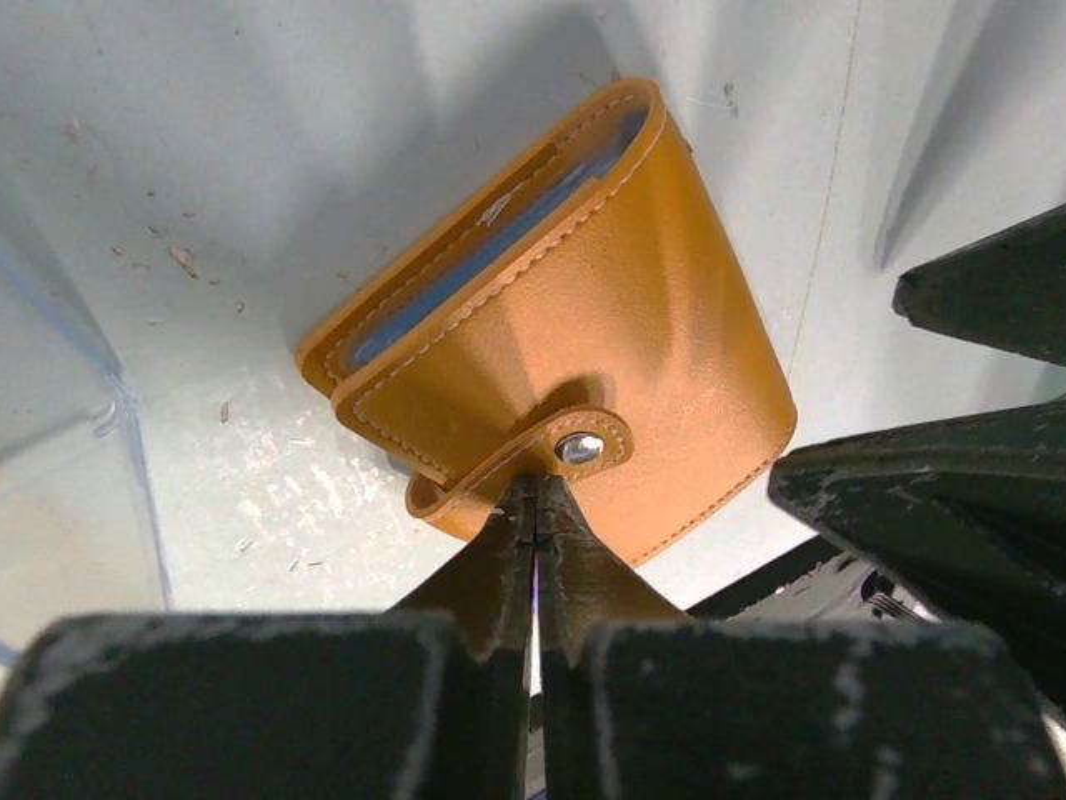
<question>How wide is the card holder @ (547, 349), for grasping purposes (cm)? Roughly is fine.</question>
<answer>8 cm</answer>
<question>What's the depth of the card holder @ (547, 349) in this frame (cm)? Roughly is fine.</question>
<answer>13 cm</answer>
